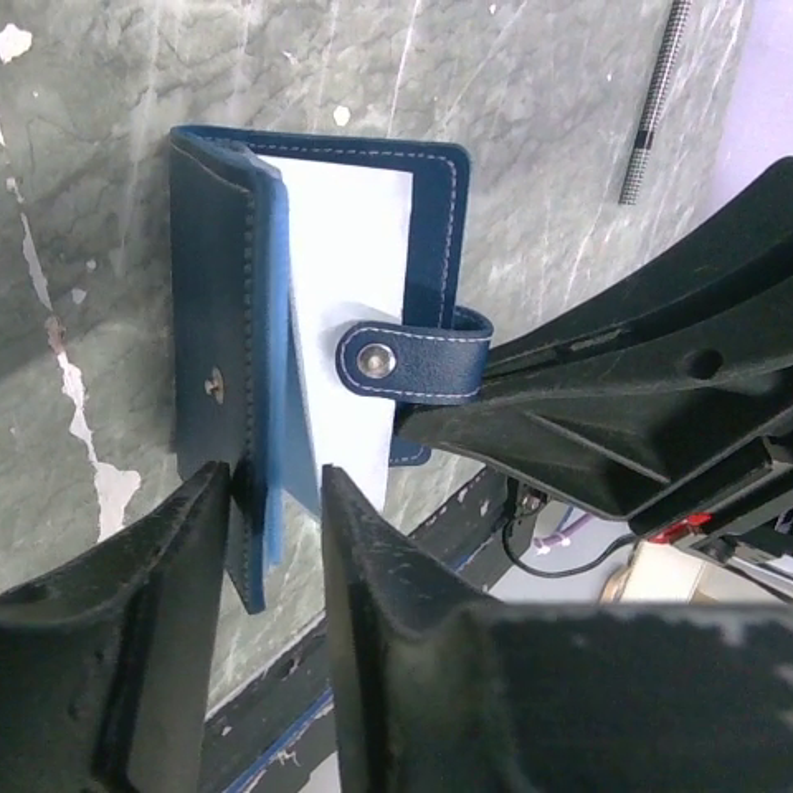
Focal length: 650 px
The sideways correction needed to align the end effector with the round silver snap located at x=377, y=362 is 2 centimeters to the right.
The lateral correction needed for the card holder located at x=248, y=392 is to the left.
